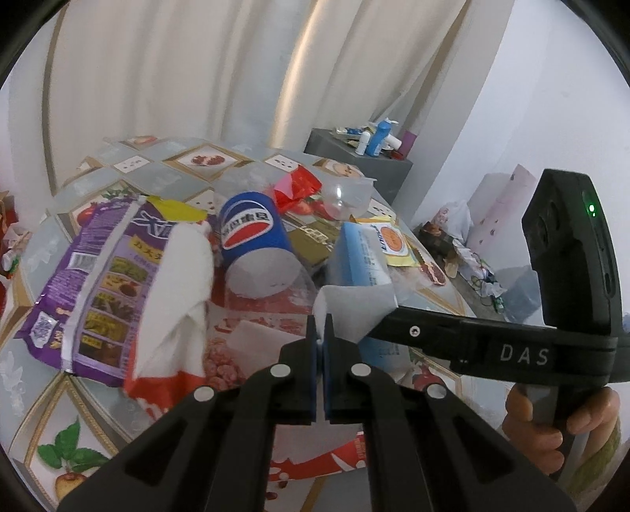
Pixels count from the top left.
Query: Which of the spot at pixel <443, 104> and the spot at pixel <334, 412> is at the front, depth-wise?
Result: The spot at pixel <334, 412>.
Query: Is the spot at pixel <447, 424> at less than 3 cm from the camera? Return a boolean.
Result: False
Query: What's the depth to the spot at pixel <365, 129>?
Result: Approx. 108.6 cm.
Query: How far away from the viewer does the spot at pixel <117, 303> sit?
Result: Approx. 12.8 cm.
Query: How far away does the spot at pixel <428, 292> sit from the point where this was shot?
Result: Approx. 29.5 cm.
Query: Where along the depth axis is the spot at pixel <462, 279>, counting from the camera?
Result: Approx. 125.1 cm.
